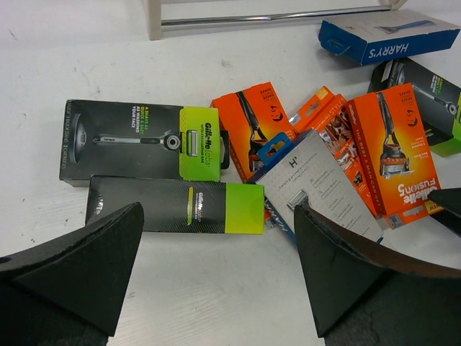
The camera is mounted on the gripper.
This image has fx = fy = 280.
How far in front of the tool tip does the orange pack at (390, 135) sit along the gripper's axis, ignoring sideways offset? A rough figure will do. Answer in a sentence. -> In the pointing direction, the distance still to close between the jaws and the orange pack at (390, 135) is 22 cm.
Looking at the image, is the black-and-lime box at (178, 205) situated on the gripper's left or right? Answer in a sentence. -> Relative to my fingers, the black-and-lime box at (178, 205) is on my left.
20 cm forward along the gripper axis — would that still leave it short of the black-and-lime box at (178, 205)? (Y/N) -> N.
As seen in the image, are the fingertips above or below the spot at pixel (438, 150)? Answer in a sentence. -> The fingertips appear below the spot at pixel (438, 150) in the image.
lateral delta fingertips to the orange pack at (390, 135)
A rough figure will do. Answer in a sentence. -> Centering the tool tip on the orange pack at (390, 135) calls for a sideways translation of 23 cm right.
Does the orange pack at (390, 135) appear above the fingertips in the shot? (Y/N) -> Y.
